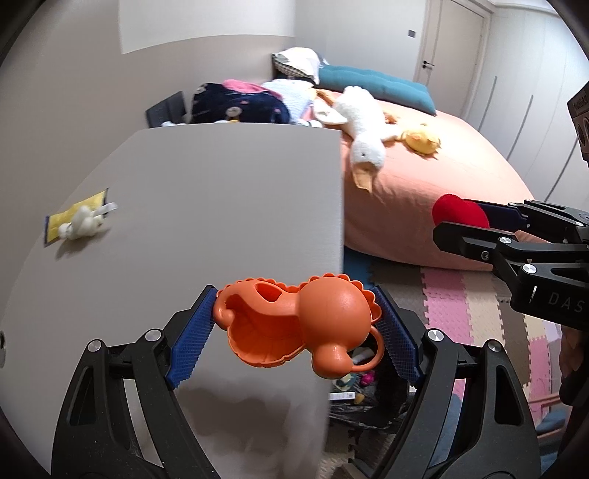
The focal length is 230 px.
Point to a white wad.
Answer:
(79,225)

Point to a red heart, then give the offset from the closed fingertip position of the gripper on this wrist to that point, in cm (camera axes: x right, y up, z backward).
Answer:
(458, 214), offset (9.8, 4.8, 1.9)

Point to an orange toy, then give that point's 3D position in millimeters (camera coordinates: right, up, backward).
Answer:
(298, 324), at (1, -38, -92)

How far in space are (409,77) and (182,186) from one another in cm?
312.8

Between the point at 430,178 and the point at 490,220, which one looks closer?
the point at 490,220

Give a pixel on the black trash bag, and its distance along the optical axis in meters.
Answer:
(372,409), 0.597 meters

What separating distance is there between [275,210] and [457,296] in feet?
3.881

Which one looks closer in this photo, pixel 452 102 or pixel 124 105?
pixel 124 105

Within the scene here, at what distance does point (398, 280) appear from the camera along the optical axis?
1026 mm

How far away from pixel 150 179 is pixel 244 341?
1.004 feet

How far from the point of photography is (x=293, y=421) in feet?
0.387

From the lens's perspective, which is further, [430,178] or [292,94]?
[292,94]

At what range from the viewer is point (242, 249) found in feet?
0.695

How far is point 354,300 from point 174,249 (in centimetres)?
18.8

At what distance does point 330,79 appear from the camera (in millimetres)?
1501

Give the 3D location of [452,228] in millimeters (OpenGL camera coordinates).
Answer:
(89, 4, -108)

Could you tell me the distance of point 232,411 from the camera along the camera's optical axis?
11.9 cm

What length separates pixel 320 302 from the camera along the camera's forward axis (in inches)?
3.55

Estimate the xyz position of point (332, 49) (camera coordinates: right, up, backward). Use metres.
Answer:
(0.429, 2.213, -2.002)

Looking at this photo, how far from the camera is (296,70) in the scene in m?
1.423

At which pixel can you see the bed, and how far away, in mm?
(460,177), 870 mm

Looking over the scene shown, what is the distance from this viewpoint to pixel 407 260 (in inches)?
40.47
